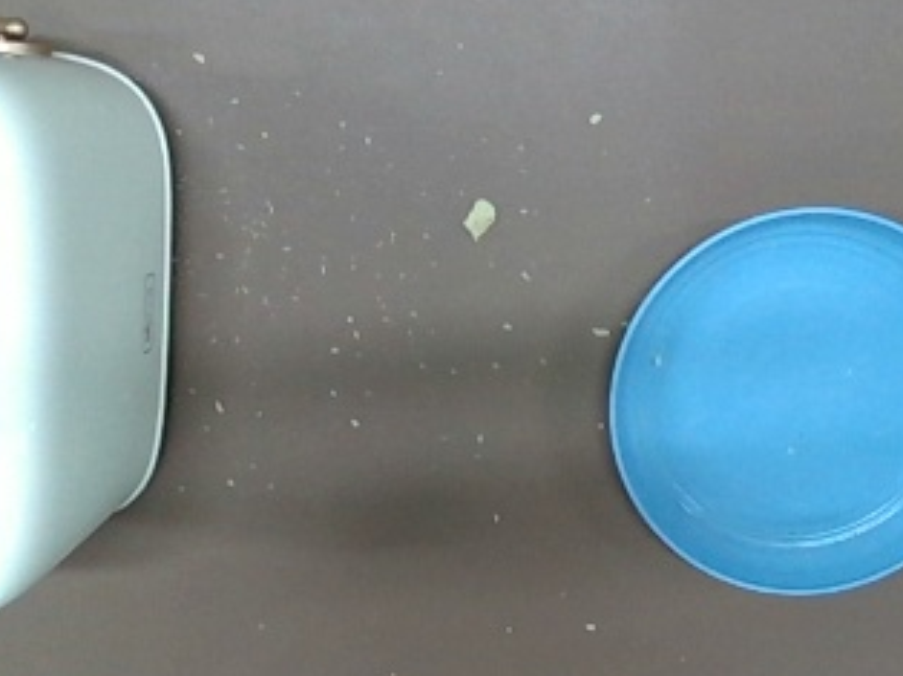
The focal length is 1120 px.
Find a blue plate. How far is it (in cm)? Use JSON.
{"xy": [809, 401], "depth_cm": 57.0}
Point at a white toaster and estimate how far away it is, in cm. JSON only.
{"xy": [24, 326], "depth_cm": 40.7}
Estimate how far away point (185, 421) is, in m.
0.575
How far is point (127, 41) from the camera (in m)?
0.543
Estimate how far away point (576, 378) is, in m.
0.573
